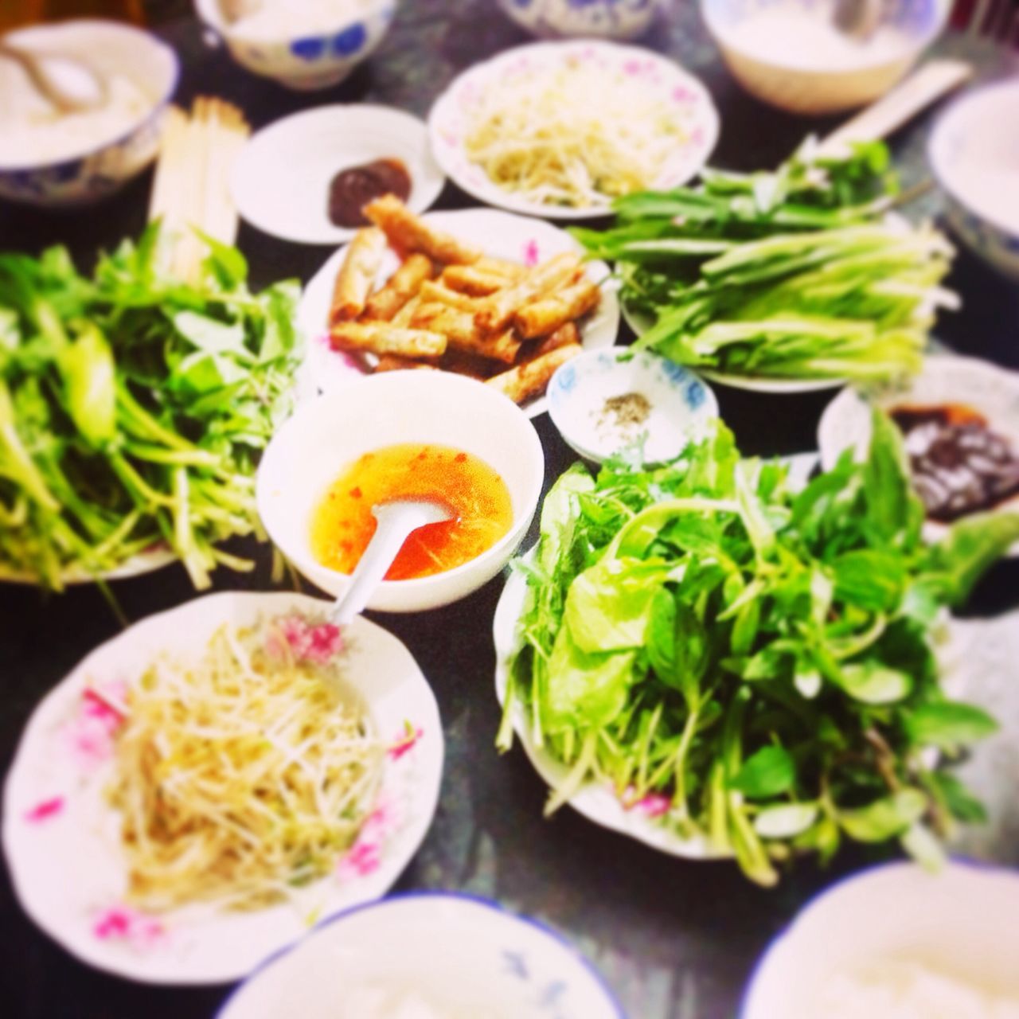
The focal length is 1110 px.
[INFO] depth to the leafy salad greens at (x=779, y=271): 59.7 centimetres
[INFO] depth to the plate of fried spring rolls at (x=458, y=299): 67.4 centimetres
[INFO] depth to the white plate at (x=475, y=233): 73.3 centimetres
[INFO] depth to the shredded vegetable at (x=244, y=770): 51.9 centimetres
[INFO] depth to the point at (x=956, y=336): 50.6 centimetres
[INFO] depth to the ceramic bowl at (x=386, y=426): 62.3 centimetres
